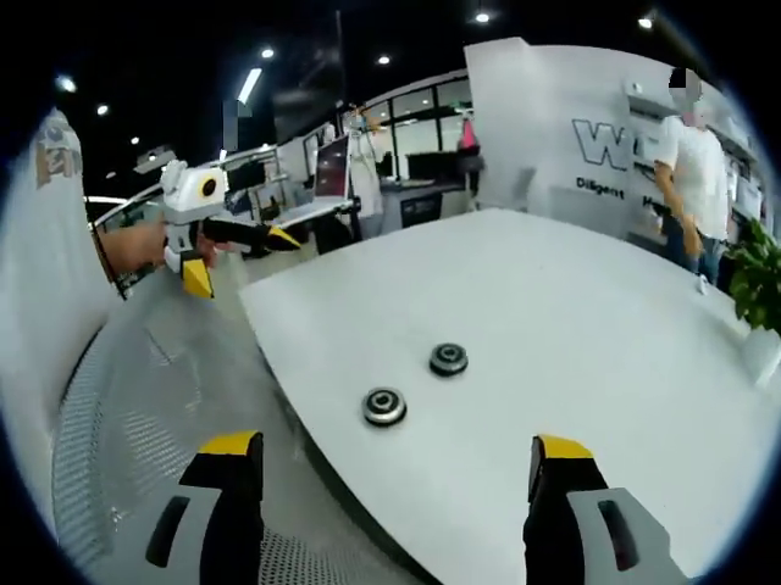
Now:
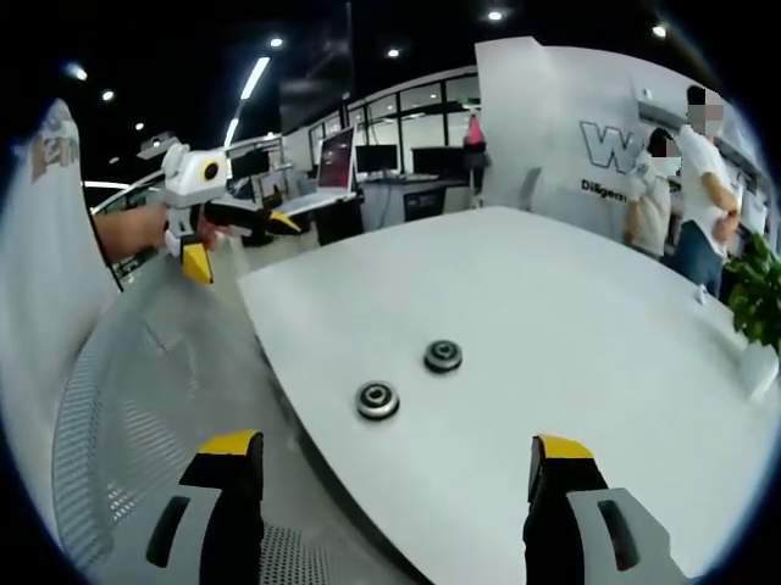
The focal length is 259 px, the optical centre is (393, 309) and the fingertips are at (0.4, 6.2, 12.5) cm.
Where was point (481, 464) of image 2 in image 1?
[490, 468]
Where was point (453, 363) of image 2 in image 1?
[459, 366]
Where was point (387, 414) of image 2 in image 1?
[394, 420]
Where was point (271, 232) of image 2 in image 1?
[270, 248]
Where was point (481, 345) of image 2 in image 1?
[485, 347]
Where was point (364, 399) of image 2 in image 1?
[370, 405]
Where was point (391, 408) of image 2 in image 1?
[398, 414]
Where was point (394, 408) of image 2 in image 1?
[401, 414]
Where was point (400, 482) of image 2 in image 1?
[410, 488]
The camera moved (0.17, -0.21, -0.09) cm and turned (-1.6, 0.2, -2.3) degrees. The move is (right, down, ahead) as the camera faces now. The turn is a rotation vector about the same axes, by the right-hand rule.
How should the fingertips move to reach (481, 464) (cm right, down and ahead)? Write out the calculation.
In image 1: (490, 468)
Lens distortion: too large to triangulate
Depth by eye ≈ 18.8 cm
Right of the camera ≈ 7.7 cm
Down from the camera ≈ 13.6 cm
From the fingertips = (right, down, depth) − fingertips = (7.7, 13.6, 18.8) − (0.4, 6.2, 12.5) = (7.3, 7.4, 6.3) cm
Would closing now pinch that exact spot? no
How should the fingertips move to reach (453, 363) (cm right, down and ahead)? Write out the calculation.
In image 1: (459, 366)
Lens distortion: small
Without the rotation = (459, 366) rotated by (1.6, -0.2, 2.3) degrees = (455, 361)
Disparity in x = 455 − 453 = 2 px, too small to triangulate
Depth by eye ≈ 27.5 cm
Right of the camera ≈ 6.5 cm
Down from the camera ≈ 5.9 cm
From the fingertips = (right, down, depth) − fingertips = (6.5, 5.9, 27.5) − (0.4, 6.2, 12.5) = (6.1, -0.3, 15.0) cm
Would closing now pinch that exact spot? no
